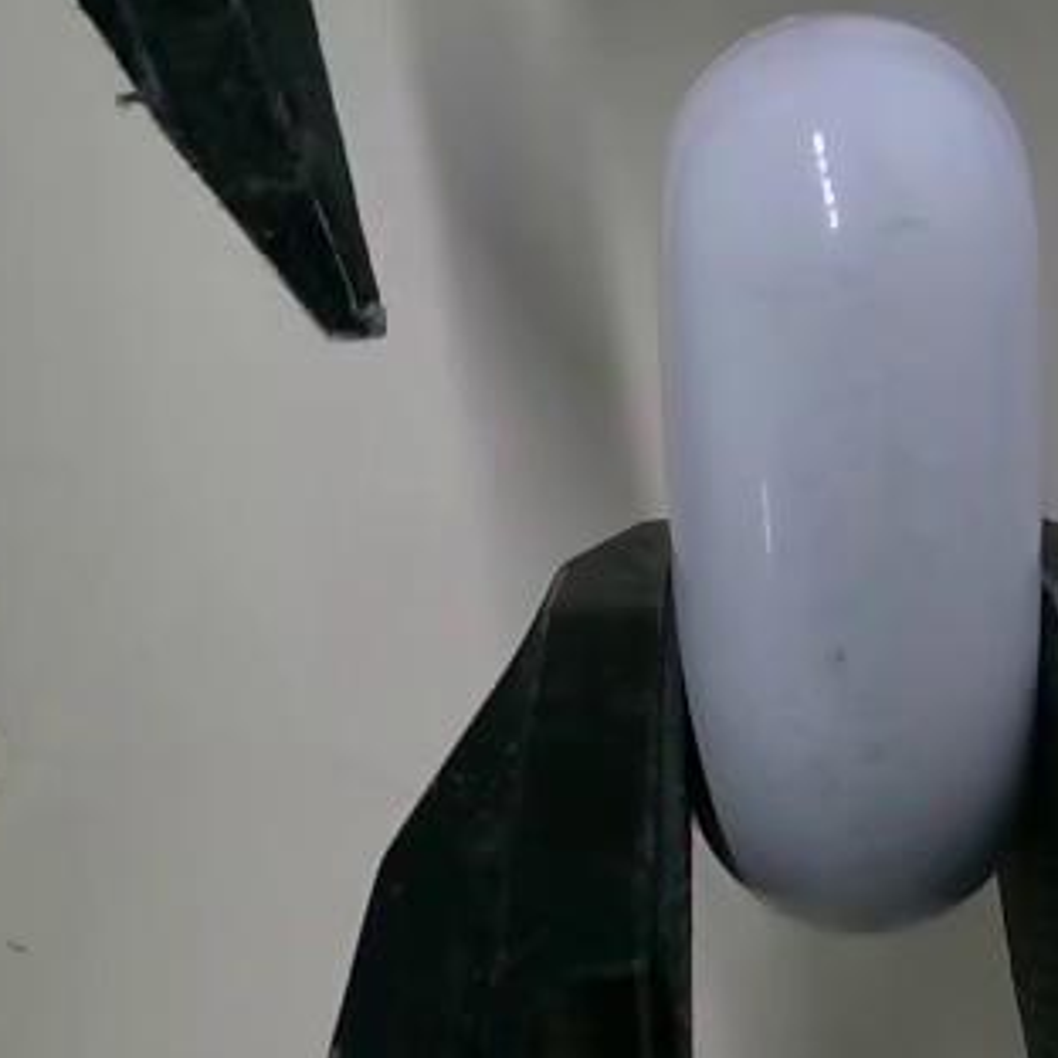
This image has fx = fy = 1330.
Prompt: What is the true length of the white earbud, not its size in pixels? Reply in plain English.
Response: 2.0 in or so.

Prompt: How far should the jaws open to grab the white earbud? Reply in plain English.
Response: Close to 0.8 in.

